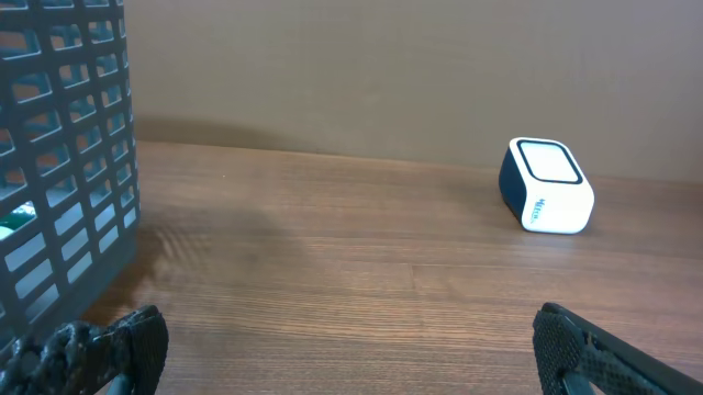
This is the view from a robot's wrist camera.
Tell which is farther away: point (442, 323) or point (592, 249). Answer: point (592, 249)
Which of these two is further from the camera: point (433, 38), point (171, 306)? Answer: point (433, 38)
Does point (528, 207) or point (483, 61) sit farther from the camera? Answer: point (483, 61)
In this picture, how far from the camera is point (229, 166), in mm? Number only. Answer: 552
